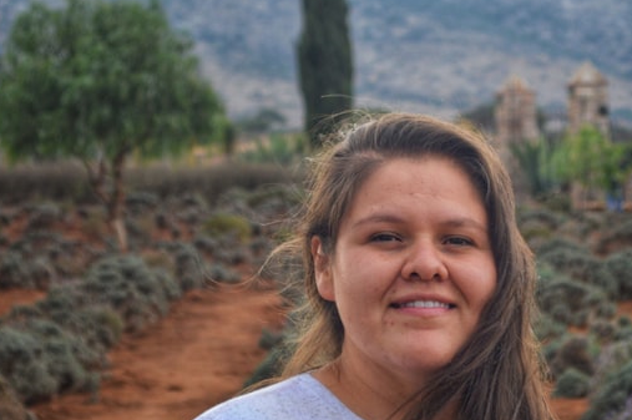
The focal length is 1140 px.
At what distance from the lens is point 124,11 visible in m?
19.8

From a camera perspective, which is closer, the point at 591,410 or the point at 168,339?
the point at 591,410

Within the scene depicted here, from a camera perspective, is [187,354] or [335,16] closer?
[187,354]

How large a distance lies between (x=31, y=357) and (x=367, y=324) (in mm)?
7433

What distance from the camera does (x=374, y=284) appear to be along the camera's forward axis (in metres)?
1.92

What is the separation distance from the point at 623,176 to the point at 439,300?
2629cm

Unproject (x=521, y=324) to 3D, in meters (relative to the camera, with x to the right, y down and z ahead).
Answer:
(0.38, 0.21, 2.05)

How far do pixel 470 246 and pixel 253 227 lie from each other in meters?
21.9

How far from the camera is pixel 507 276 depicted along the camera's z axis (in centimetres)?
203

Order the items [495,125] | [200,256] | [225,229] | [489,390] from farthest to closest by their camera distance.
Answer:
1. [495,125]
2. [225,229]
3. [200,256]
4. [489,390]

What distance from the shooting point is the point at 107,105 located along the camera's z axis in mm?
18951

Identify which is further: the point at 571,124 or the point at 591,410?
the point at 571,124

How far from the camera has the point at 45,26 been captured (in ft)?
64.9

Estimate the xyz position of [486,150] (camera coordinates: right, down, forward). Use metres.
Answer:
(0.32, -0.11, 2.09)

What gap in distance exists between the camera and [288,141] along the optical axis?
45.7m

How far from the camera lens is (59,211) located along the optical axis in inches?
898

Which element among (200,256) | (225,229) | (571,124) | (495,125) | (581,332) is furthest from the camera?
(495,125)

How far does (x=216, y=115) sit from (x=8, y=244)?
4411mm

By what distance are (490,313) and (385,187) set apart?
11.6 inches

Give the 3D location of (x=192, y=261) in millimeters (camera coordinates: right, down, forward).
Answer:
(-1833, 764, 17074)

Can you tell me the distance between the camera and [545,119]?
48210 mm

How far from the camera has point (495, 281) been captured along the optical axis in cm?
203

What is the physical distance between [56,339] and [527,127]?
29.0 meters
